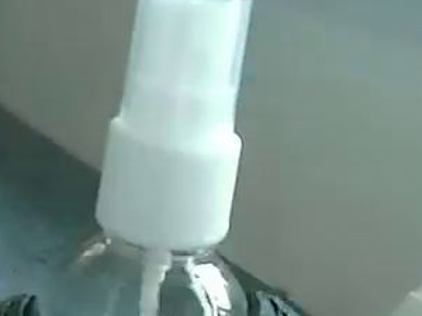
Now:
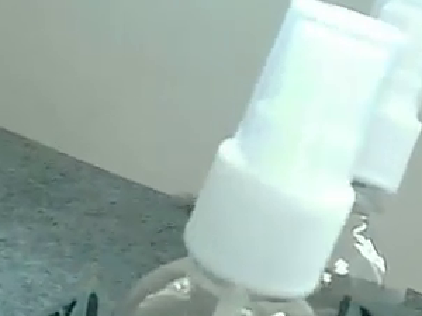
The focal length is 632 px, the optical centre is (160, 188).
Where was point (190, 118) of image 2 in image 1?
[295, 233]
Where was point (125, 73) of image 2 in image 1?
[249, 185]
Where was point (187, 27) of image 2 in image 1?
[307, 164]
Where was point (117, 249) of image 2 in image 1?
out of view
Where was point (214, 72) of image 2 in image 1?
[322, 203]
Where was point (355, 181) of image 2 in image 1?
out of view
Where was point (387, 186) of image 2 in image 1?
out of view
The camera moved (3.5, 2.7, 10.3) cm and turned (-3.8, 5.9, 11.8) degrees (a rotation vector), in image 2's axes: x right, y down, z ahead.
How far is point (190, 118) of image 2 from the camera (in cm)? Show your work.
In image 1: (295, 233)
Lens distortion: small
Without the rotation = (295, 233) rotated by (3.8, -5.9, -11.8) degrees = (230, 169)
Parallax in y = 169 − 118 = 51 px
Pixels from centre = 169 − 188 = -19 px
Depth = (focal length × move down − pixels from centre × move ahead) / parallax = (632 × 2.7 − (-19) × 10.3) / 51 = (1706.4 − (-195.7)) / 51 = 1902.1 / 51 = 37.3 cm
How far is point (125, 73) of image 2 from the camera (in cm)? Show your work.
In image 1: (249, 185)
Lens distortion: small
Without the rotation = (249, 185) rotated by (3.8, -5.9, -11.8) degrees = (177, 132)
Parallax in y = 132 − 73 = 59 px
Pixels from centre = 132 − 188 = -56 px
Depth = (focal length × move down − pixels from centre × move ahead) / parallax = (632 × 2.7 − (-56) × 10.3) / 59 = (1706.4 − (-576.8)) / 59 = 2283.2 / 59 = 38.7 cm
